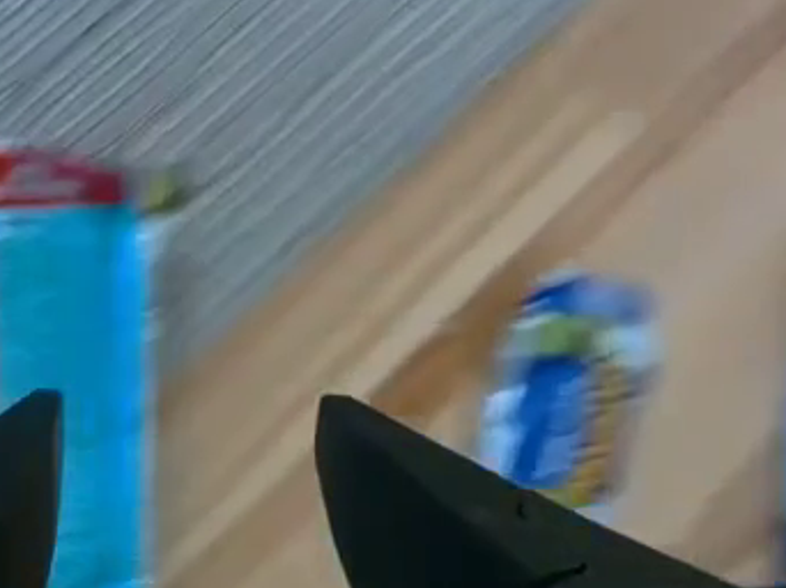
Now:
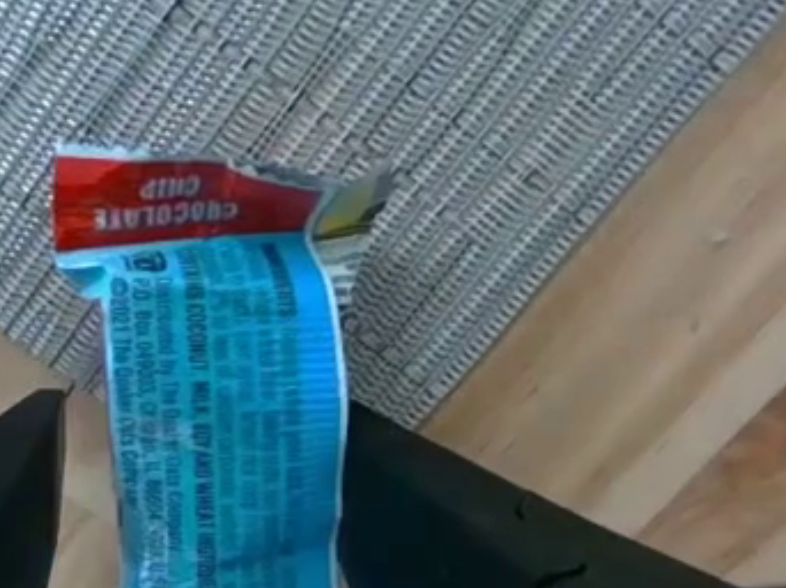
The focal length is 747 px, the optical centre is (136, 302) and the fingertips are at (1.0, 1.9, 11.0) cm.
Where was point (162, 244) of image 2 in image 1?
[29, 209]
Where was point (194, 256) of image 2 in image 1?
[51, 219]
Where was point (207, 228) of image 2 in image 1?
[61, 200]
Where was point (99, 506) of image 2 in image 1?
out of view
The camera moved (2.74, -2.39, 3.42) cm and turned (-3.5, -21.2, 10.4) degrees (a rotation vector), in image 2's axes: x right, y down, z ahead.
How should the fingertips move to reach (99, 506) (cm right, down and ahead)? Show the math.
Same point in image 1: out of view, so can't triangulate
Estimated depth ≈ 11.9 cm
Right of the camera = (x - centre x) × depth / focal length = (99 - 136) × 11.9 / 747 = -0.6 cm
Down from the camera = (y - centre y) × depth / focal length = (506 - 302) × 11.9 / 747 = 3.2 cm
Offset = (right, down, depth) - fingertips = (-0.6, 3.2, 11.9) - (1.0, 1.9, 11.0) = (-1.6, 1.3, 0.9) cm
Would the fingertips close on that exact spot? maybe
